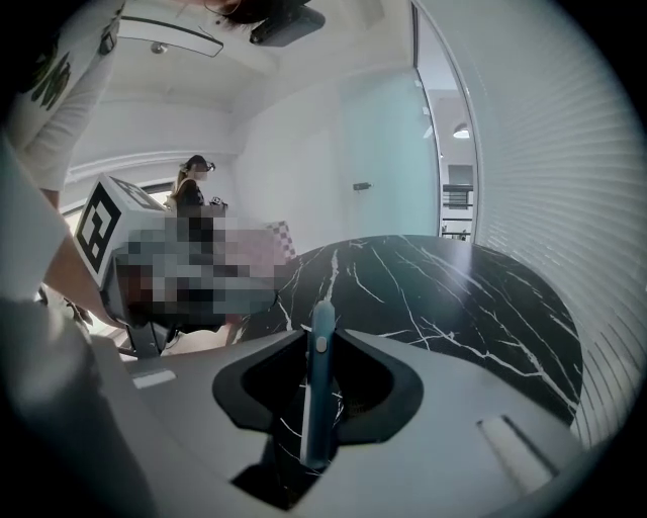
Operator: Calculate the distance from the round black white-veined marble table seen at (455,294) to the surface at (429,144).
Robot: My estimate is 173 cm.
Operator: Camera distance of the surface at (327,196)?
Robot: It's 183 cm away.
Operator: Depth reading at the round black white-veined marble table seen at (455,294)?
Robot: Close to 24 cm.
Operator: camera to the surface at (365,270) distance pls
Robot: 41 cm.
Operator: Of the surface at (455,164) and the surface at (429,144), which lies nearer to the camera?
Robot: The surface at (429,144) is closer to the camera.
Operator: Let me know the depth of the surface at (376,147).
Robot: 137 cm or so.
